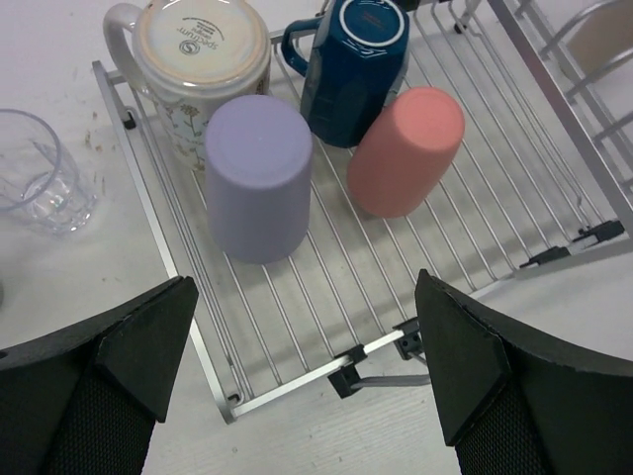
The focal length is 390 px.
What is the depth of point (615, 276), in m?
0.425
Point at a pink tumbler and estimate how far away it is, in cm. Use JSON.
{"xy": [406, 149], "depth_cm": 26.3}
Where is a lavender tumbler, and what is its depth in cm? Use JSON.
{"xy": [260, 178], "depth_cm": 20.7}
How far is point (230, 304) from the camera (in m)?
0.356
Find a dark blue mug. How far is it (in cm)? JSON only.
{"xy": [354, 69], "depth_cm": 27.5}
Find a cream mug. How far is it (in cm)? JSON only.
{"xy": [198, 59], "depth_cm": 23.6}
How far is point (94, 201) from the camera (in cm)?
36.1
